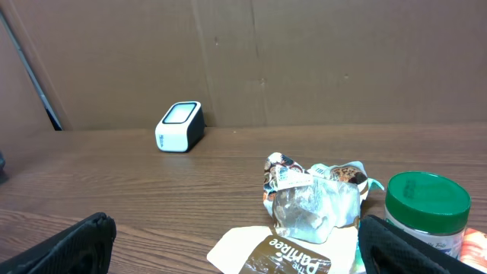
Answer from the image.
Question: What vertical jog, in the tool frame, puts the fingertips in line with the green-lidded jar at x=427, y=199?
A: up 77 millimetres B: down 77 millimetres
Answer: B

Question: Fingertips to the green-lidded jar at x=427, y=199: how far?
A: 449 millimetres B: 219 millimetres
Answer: B

